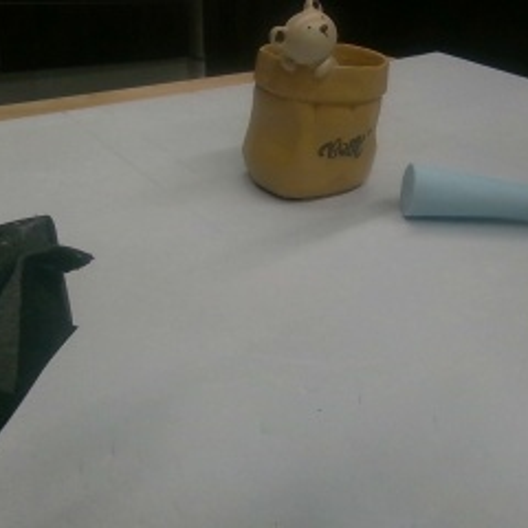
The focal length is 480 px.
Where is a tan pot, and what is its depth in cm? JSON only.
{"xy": [315, 122], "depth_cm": 37.1}
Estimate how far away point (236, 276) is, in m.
0.312
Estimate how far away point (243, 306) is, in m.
0.288
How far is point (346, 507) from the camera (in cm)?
19.5
